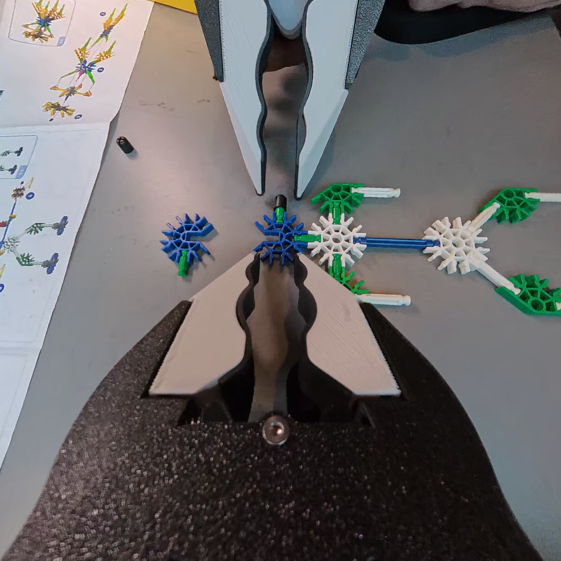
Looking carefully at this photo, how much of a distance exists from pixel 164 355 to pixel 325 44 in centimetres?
16.7

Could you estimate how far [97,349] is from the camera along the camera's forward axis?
15.0cm

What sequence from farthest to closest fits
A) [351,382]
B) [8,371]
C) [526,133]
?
[526,133]
[8,371]
[351,382]

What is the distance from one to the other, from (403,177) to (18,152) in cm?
32.2

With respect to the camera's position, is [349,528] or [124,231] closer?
[349,528]

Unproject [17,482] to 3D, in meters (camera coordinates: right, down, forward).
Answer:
(-0.145, 0.111, 0.130)

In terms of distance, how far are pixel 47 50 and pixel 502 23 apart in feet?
1.463

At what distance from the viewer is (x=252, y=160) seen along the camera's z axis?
15.3cm

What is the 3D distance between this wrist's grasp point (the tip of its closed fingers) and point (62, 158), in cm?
21.0

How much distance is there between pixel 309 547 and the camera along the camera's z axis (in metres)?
0.038

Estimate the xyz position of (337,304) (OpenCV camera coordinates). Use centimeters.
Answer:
(2.3, 1.0, 9.5)

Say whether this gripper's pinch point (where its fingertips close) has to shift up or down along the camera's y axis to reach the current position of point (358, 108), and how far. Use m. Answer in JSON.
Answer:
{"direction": "up", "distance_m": 0.130}

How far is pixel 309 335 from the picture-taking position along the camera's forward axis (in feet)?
0.264

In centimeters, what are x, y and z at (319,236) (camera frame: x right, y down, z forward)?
(2.6, -2.9, 15.7)

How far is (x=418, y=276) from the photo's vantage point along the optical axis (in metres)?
0.152

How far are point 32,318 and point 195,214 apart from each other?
12.9 centimetres

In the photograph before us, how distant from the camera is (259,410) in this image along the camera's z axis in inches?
5.28

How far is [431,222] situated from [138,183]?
22.2 centimetres

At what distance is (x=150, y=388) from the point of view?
0.211 ft

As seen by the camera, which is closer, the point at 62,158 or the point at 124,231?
the point at 124,231

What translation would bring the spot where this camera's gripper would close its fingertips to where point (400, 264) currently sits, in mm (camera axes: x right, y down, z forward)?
(79, 4, 2)

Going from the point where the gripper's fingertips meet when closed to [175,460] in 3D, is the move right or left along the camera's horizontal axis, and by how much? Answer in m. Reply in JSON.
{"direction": "left", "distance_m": 0.021}

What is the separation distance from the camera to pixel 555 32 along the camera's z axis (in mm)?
208

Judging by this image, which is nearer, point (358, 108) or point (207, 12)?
point (207, 12)

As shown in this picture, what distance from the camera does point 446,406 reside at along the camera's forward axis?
0.199 feet

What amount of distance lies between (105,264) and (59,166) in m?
0.107

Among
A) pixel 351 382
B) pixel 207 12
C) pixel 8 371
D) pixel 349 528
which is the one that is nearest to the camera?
pixel 349 528
